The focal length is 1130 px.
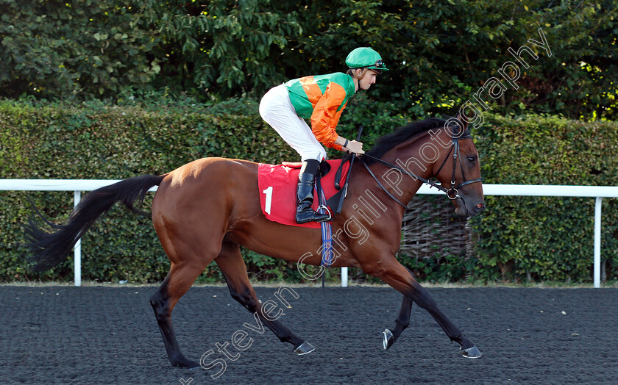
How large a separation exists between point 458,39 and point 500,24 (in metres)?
0.61

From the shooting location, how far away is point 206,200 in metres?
7.50

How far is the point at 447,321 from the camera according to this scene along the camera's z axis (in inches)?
287

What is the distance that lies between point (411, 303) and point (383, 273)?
59 cm

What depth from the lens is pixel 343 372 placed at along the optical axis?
22.8 feet

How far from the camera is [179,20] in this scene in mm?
14195

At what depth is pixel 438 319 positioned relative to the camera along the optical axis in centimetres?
729

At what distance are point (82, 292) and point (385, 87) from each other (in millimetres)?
6006

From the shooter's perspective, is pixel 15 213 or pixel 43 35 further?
pixel 43 35

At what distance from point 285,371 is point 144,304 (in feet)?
11.5

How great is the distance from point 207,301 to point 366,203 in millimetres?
3323

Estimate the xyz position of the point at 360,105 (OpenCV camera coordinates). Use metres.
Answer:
(0.58, -0.99, 12.79)

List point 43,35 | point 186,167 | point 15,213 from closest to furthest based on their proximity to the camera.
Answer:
point 186,167
point 15,213
point 43,35

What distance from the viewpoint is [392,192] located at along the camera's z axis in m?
7.84

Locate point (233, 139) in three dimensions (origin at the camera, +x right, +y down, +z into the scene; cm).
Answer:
(-79, -55, 1189)

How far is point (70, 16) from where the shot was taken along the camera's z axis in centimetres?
1442

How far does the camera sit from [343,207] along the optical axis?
7.62m

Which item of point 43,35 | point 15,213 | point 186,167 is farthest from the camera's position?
point 43,35

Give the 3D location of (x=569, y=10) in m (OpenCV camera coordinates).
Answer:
(3.56, -2.49, 15.41)

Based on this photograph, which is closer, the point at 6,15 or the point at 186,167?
the point at 186,167

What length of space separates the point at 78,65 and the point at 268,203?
7.94 metres

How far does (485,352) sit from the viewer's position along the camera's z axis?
7.71 m
